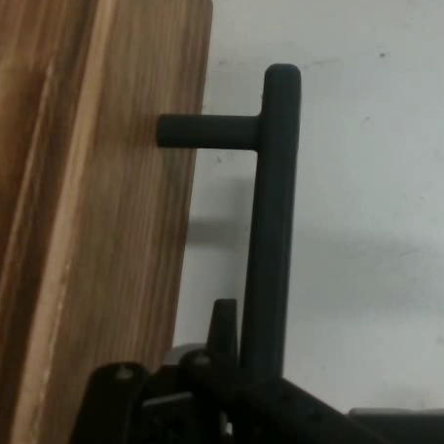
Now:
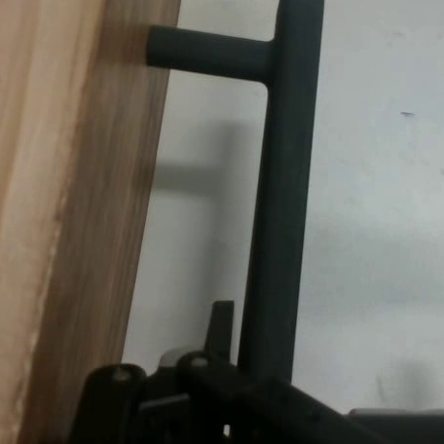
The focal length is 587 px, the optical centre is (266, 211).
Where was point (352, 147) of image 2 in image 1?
out of view
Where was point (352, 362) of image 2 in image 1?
out of view
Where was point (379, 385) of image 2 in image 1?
out of view
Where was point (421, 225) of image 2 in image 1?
out of view
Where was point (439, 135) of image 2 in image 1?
out of view
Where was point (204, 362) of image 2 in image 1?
on the gripper
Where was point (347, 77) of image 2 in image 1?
out of view
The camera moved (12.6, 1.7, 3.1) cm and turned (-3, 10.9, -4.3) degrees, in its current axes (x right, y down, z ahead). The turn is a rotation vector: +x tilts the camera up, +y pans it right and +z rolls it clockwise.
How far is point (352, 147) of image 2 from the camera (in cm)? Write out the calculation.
Same point in image 1: out of view, so can't triangulate
Depth by eye: about 27.2 cm
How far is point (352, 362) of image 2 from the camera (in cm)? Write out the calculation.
Same point in image 1: out of view, so can't triangulate
Depth by eye: about 24.5 cm
